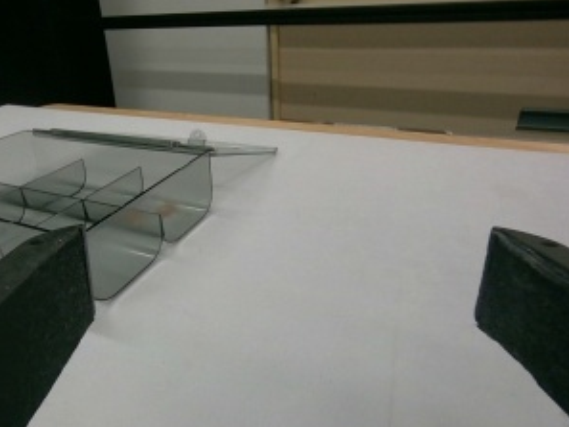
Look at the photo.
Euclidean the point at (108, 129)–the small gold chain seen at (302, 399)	can't see any small gold chain
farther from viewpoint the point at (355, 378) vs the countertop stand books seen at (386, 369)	can't see any countertop stand books
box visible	yes
